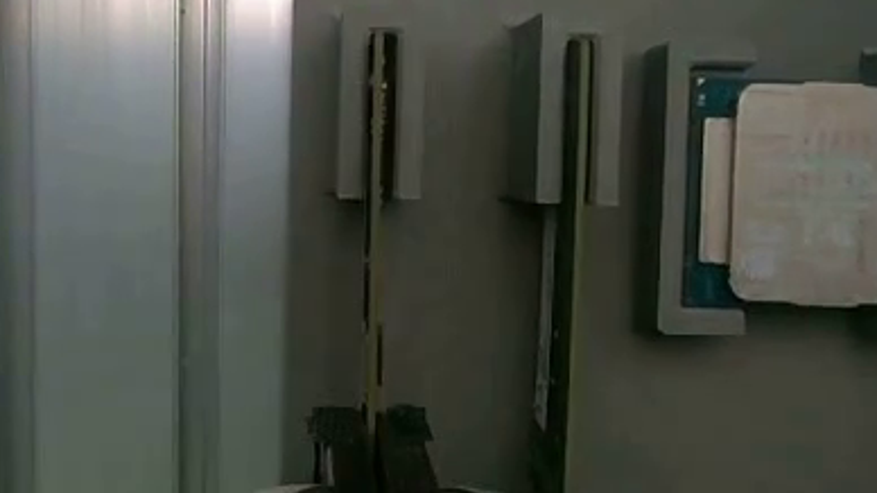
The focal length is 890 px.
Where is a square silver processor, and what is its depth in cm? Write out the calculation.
Position in the image: (837, 200)
Edges: (832, 307), (841, 85)
Span in the image = √((841 − 832)² + (307 − 85)²) = 222 px
Real span ≈ 4.3 cm
Distance from the camera = focal length × real span ÷ span in the image = 890 × 4.3 ÷ 222 = 17.2 cm
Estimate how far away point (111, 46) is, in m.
0.190
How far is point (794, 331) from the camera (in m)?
0.186
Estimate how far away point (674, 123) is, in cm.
17.4
